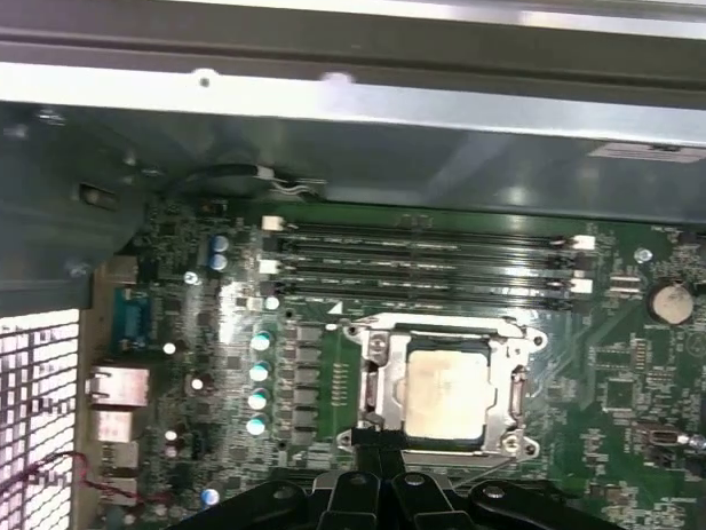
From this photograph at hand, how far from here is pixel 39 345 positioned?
0.550ft

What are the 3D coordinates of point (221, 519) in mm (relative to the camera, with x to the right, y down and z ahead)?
(-27, 52, 91)

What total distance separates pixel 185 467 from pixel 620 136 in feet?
0.77

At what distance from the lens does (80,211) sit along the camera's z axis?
0.467ft

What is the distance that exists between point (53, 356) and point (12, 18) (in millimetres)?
139

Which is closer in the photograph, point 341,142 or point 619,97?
point 619,97

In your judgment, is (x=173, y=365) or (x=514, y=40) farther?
(x=173, y=365)

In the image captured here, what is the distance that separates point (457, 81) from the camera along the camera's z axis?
81 mm

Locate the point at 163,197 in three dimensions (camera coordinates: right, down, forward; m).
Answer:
(-0.097, -0.035, 0.231)

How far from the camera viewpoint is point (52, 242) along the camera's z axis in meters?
0.14

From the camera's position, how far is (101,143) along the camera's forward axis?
5.69 inches

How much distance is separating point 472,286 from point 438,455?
0.09 metres

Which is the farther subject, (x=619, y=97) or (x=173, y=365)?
(x=173, y=365)

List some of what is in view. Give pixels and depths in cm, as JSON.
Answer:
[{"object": "cpu", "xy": [449, 389], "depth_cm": 22.4}]

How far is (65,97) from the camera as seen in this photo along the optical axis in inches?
3.17

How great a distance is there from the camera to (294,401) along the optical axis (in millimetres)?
225

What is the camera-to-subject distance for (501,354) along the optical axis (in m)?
0.23

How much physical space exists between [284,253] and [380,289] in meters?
0.05
